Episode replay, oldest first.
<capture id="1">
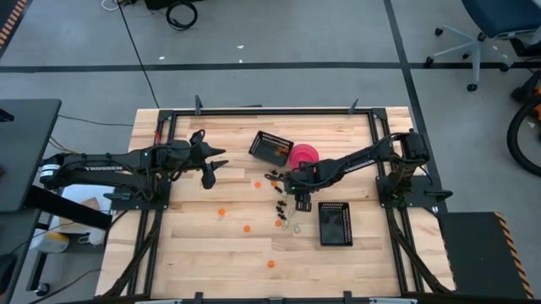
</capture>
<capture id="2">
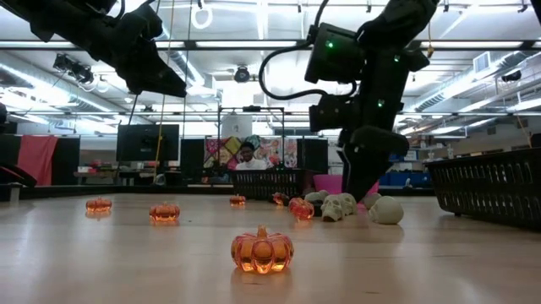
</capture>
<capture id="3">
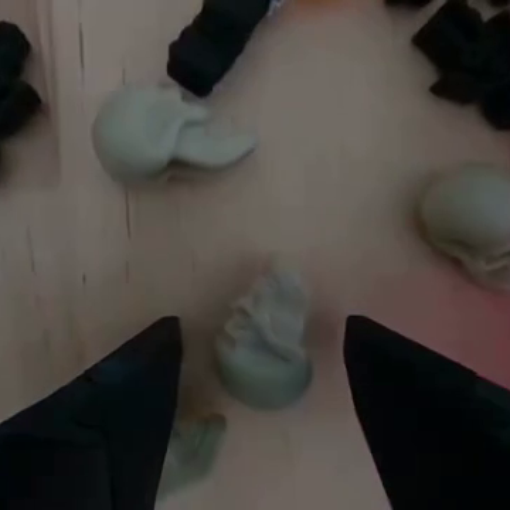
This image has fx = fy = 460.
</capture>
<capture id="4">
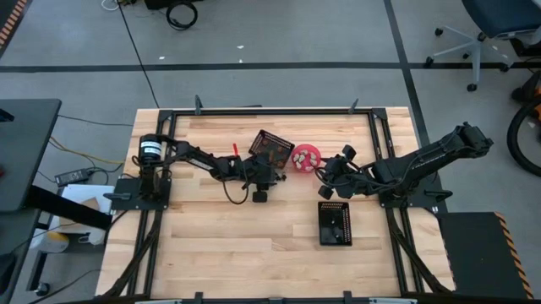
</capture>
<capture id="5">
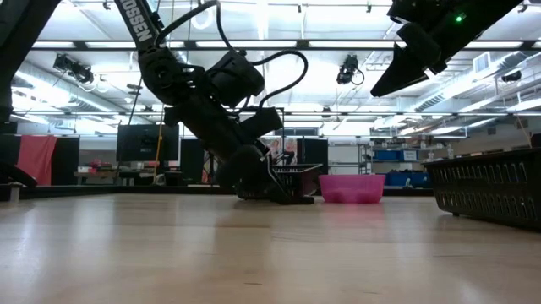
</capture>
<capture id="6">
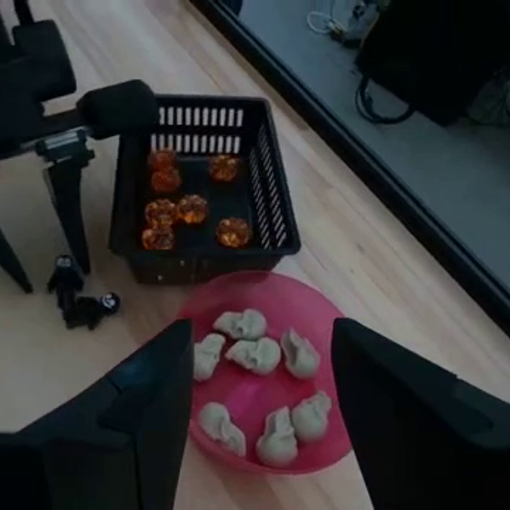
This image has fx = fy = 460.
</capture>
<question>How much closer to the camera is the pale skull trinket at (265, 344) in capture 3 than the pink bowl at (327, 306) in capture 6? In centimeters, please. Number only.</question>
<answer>19</answer>
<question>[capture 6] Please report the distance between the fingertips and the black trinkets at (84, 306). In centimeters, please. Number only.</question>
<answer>20</answer>
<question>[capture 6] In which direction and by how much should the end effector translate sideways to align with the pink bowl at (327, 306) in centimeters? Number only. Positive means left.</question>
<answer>-6</answer>
